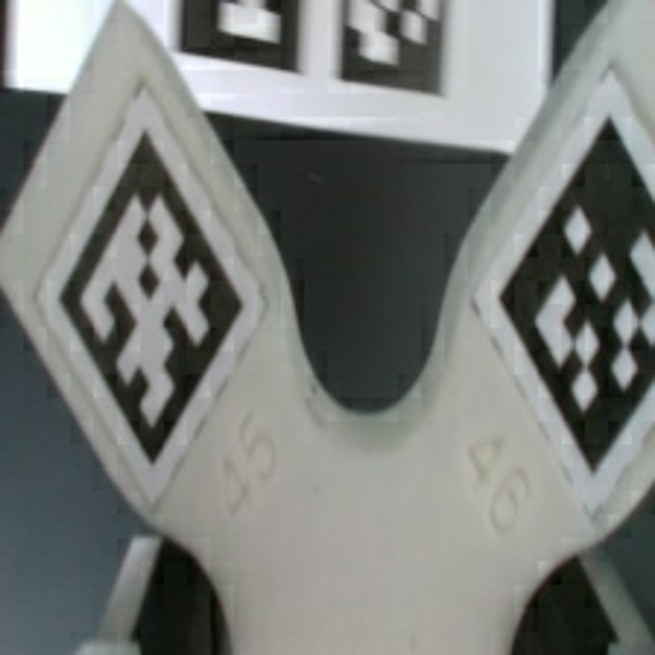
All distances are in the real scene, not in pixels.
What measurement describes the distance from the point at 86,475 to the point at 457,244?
0.501ft

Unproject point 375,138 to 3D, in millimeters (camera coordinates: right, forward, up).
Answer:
(18, 187, 42)

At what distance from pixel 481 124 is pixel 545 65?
3.5cm

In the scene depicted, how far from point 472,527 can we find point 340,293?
4.71 inches

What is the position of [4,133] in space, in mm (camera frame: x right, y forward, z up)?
(-110, 154, 36)

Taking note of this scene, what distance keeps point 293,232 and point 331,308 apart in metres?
0.023

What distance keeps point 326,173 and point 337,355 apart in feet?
0.134

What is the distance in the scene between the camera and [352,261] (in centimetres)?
18.6

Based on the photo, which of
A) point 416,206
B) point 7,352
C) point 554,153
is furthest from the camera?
point 416,206

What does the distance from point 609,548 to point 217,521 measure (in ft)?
0.707

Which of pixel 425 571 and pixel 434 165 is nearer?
pixel 425 571

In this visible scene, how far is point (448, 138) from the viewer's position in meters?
0.195

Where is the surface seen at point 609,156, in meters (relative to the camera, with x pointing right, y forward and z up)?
(0.037, 0.062, 0.013)

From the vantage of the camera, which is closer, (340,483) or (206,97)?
(340,483)

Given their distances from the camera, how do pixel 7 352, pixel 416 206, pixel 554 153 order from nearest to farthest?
pixel 554 153 → pixel 7 352 → pixel 416 206

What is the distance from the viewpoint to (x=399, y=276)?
0.628 ft

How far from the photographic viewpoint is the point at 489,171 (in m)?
0.200

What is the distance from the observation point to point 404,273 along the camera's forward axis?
192 mm

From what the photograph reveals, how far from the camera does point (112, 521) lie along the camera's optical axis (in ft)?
0.545

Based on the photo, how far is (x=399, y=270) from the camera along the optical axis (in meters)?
0.191

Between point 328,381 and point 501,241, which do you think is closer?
point 501,241

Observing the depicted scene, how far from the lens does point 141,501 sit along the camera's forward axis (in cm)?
7.0

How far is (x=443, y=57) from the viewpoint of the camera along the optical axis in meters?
0.193
